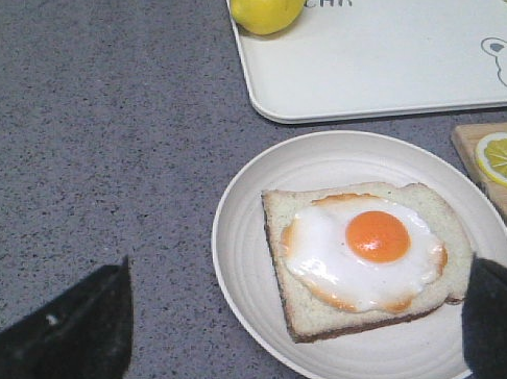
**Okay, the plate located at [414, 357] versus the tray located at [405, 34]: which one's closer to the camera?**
The plate.

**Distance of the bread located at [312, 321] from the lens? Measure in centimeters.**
Approx. 29.9 centimeters.

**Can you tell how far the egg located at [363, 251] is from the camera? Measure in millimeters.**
Approx. 324 millimeters.

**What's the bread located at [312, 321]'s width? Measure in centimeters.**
Approx. 13.4 centimeters.

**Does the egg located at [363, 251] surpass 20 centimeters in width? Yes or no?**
No.

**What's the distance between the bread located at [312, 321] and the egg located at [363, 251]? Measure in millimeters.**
Approx. 55 millimeters.

